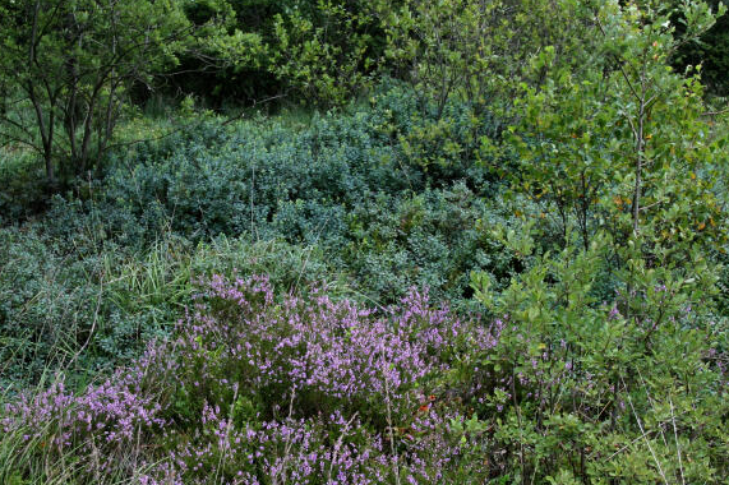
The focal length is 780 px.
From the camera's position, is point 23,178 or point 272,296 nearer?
point 272,296

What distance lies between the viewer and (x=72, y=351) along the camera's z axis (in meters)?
4.18

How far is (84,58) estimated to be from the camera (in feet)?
23.8

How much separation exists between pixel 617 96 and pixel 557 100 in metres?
0.49

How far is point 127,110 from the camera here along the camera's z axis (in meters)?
8.61

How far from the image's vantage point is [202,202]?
21.4 ft

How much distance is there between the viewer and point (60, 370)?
3.75 meters

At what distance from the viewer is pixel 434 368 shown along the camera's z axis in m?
3.68

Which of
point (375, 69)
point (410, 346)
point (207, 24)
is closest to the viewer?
point (410, 346)

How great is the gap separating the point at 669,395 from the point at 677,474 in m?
0.27

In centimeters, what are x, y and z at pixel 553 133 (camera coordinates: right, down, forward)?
(101, -57, 428)

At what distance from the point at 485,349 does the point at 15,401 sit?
2.27 meters

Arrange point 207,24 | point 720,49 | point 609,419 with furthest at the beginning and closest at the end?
point 720,49 → point 207,24 → point 609,419

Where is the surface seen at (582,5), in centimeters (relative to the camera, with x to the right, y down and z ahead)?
(111, -120, 416)

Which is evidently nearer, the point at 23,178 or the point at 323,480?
the point at 323,480

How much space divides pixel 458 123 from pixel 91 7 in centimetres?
359

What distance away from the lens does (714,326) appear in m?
3.63

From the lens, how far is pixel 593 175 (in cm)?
405

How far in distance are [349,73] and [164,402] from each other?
7.71m

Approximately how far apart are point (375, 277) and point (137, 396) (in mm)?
2155

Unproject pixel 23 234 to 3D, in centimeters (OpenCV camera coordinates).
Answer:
(-264, -6, 594)

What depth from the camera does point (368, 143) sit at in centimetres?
789

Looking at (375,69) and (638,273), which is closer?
(638,273)
